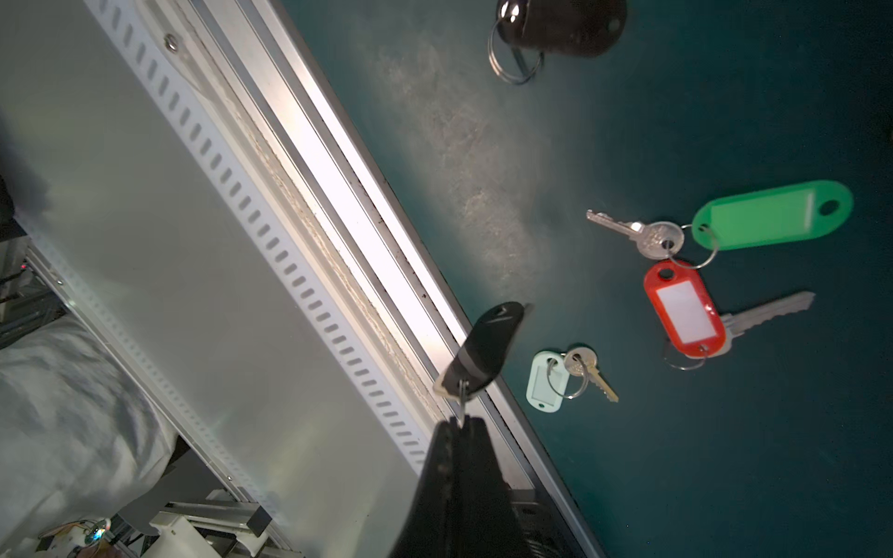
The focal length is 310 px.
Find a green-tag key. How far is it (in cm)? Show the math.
Position in the image: (798, 212)
Endpoints: (767, 189), (777, 242)
Size in the image = sqrt((777 - 767)^2 + (242 - 189)^2) = 54 px
Actual size ≈ 2.2 cm
Depth = focal length * actual size / size in the image = 310 * 2.2 / 54 = 12.6 cm
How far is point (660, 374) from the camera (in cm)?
17.2
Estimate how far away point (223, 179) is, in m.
0.229
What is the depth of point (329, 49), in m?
0.165
